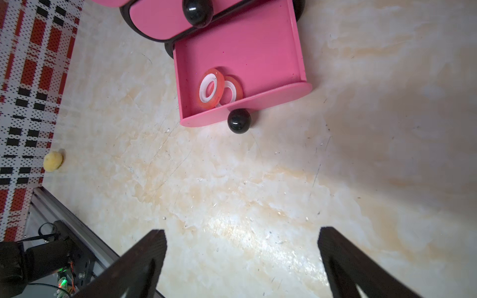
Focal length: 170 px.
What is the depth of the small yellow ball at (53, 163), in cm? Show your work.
True span ≈ 5.3 cm
Opposite edges: (53, 151), (53, 171)
Span in pixels = 171 - 151 = 20 px
Distance = focal length × true span / span in pixels = 170 × 5.3 / 20 = 45.0 cm
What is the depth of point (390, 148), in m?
0.169
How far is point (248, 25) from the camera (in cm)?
23.3
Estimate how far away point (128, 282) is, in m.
0.071
